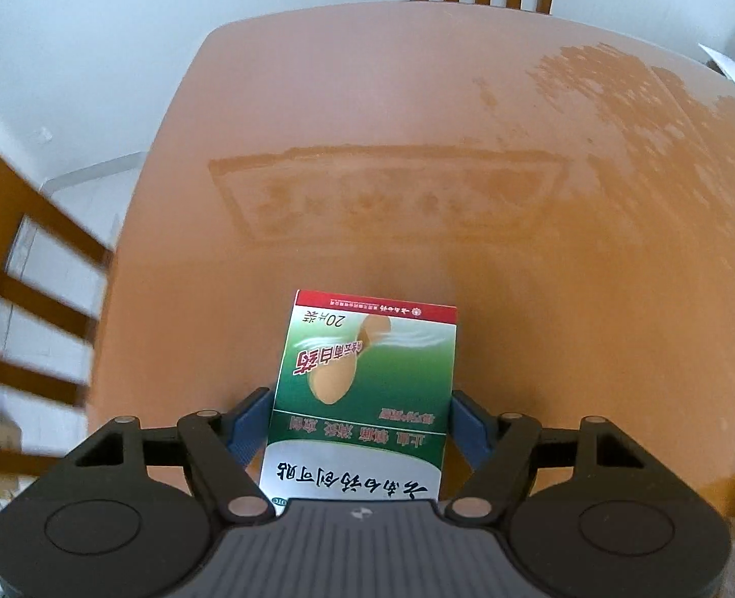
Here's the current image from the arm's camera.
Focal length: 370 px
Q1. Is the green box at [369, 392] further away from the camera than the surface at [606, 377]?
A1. no

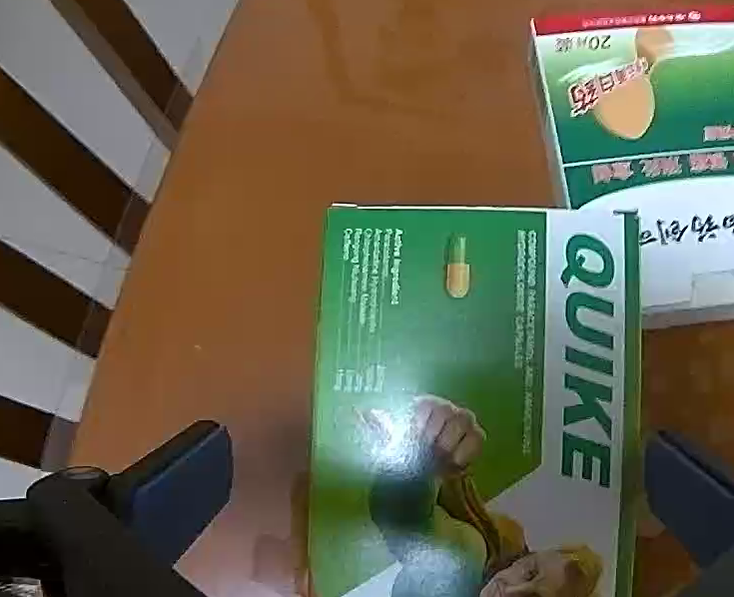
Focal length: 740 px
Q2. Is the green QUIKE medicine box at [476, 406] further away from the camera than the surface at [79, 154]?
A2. no

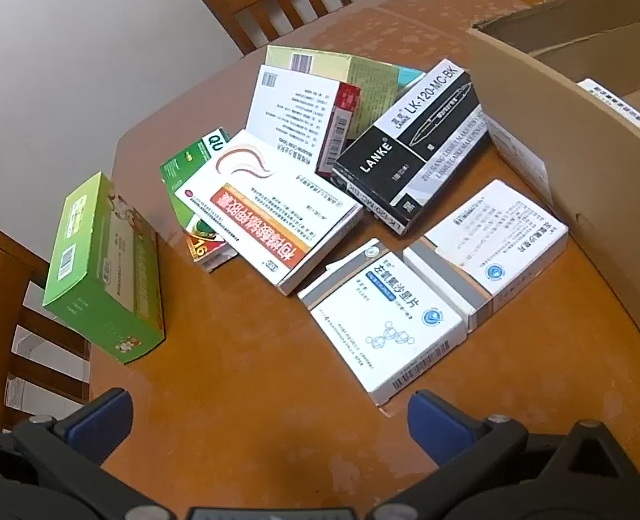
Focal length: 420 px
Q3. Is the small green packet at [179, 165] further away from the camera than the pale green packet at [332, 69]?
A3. yes

